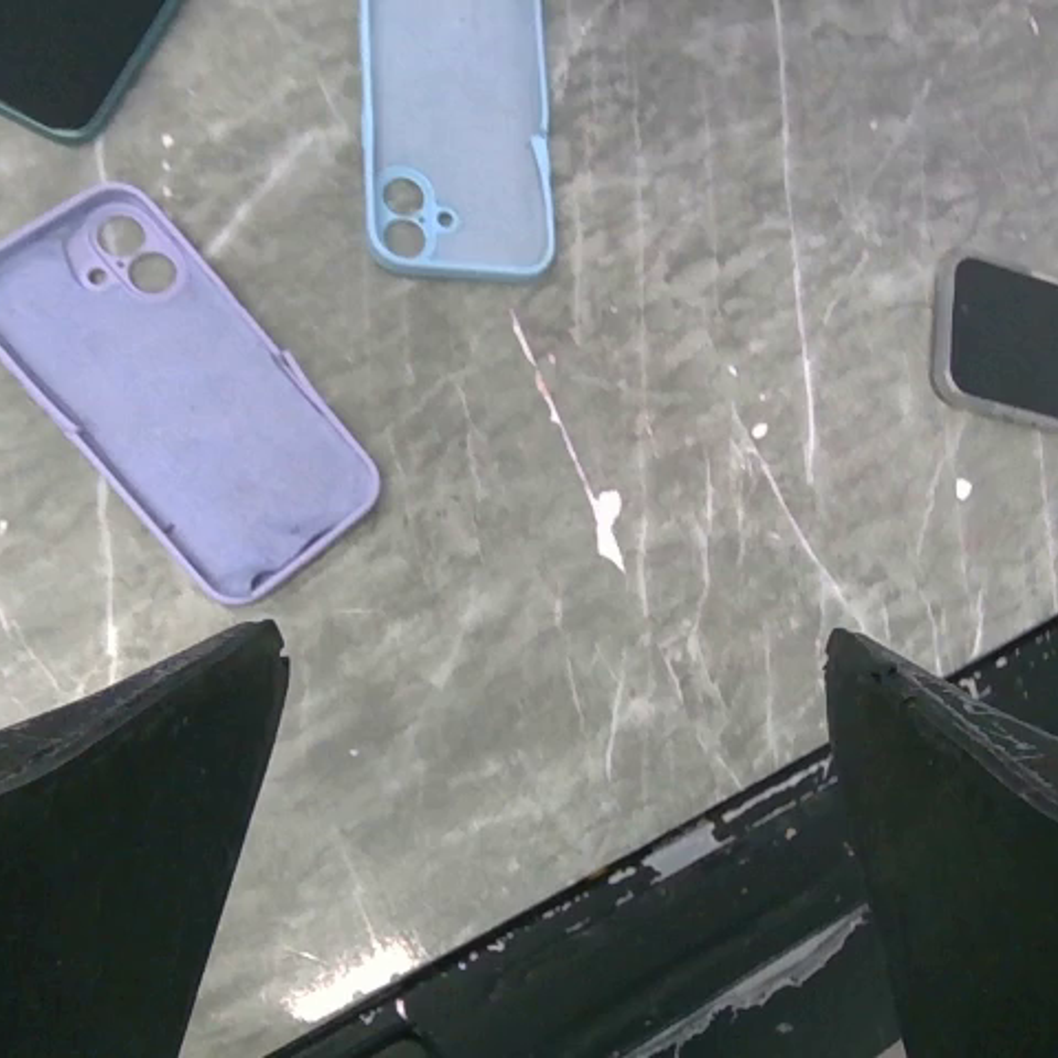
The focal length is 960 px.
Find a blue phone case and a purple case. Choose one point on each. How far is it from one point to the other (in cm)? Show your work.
Blue phone case: at (457, 115), depth ≈ 39.6 cm
Purple case: at (159, 375), depth ≈ 34.3 cm
Gap across the image ≈ 15.4 cm
Depth gap = 39.6 − 34.3 = 5.3 cm
Distance = √(gap across the image² + depth gap²) = √(15.4² + 5.3²) = 16.3 cm
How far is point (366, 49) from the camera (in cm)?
38.8
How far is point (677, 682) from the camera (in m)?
0.389
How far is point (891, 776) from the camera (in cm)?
11.7
